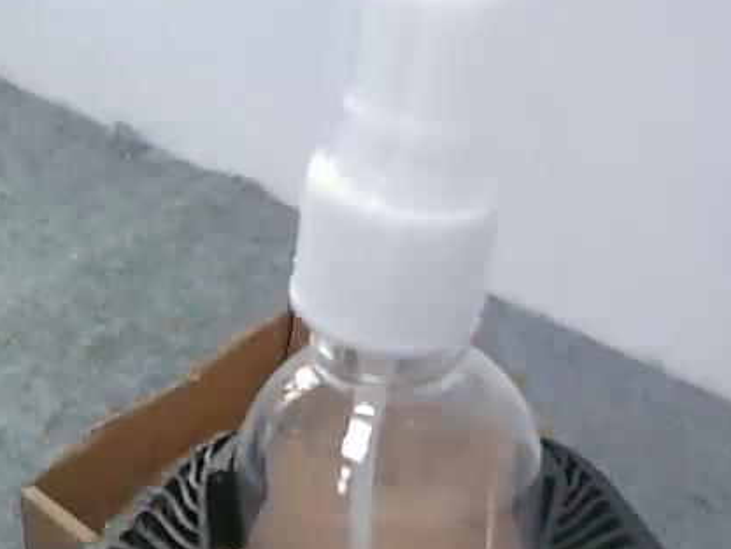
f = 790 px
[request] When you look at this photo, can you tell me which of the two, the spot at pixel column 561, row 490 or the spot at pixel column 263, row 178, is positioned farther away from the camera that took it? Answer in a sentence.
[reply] The spot at pixel column 263, row 178 is the farther one.
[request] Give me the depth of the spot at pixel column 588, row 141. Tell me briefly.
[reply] Maybe 0.439 meters.
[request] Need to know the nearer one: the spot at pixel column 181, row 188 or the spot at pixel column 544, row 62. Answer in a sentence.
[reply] The spot at pixel column 544, row 62 is the nearer one.
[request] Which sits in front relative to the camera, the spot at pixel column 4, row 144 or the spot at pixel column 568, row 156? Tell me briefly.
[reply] Closer: the spot at pixel column 568, row 156
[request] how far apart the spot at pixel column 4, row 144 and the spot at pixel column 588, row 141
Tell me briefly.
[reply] approx 0.390 meters
